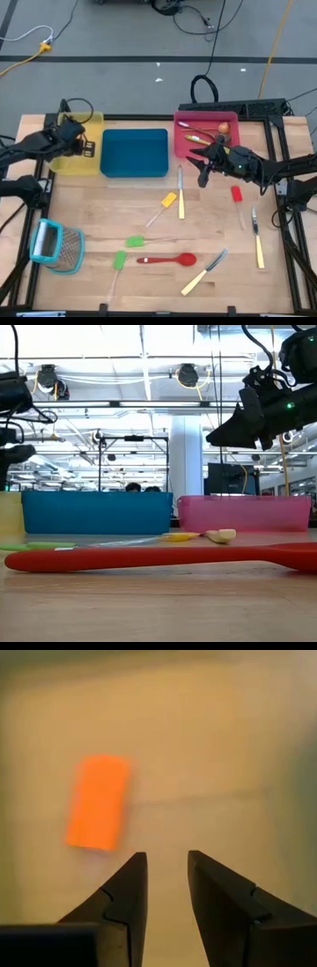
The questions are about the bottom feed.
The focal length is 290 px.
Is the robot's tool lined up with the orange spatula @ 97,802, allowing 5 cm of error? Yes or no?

yes

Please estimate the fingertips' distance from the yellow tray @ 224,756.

About 10.6 cm from the yellow tray @ 224,756.

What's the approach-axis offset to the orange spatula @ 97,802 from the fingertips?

Approximately 6.9 cm.

